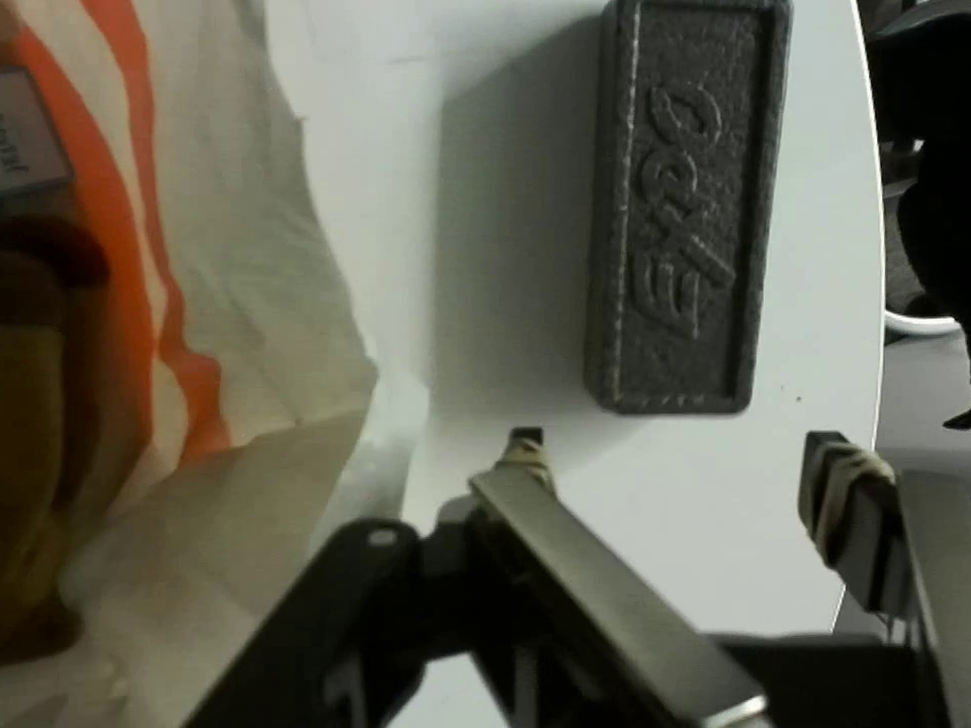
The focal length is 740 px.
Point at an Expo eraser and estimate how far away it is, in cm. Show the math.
Pixel: (686, 206)
Edge pixels: (593, 199), (769, 212)
Apparent span = sqrt((769 - 593)^2 + (212 - 199)^2) = 176 px
True span: about 5.4 cm
Depth = focal length * true span / apparent span = 740 * 5.4 / 176 = 22.7 cm
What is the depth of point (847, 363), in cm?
28.2
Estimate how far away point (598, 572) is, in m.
0.096
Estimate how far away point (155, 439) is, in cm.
23.1
